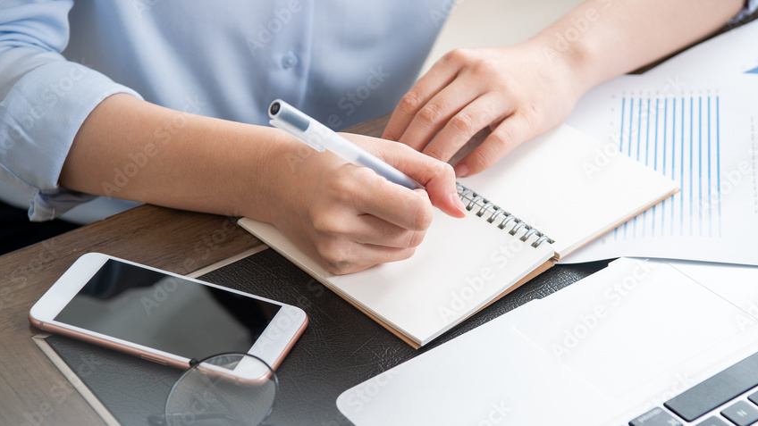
### Could you work out the distance between the spiral notebook at (496, 232) and the smartphone at (165, 314)? [cm]
20.5 cm.

### Could you work out the distance between the spot at pixel (708, 130) and the keyboard key at (738, 379)? [cm]
23.8 cm.

### Could you work out the distance between the spot at pixel (30, 106) and the white pen at (332, 142)? [cm]
20.6 cm.

### Could you work out the distance between the spot at pixel (637, 259) and the spot at pixel (131, 230)? [cm]
31.6 cm.

### In this picture, how far from the camera is the spot at pixel (637, 259)? [cm]
53.2 cm.

### The spiral notebook nearer to the lens than the keyboard key at (738, 379)? Write 1 for yes and 0 for no.
0

### Which is farther out, the white pen or the spot at pixel (708, 130)?
The spot at pixel (708, 130).

### What depth would a depth sensor at the camera report for the smartphone? [cm]
49.0 cm.

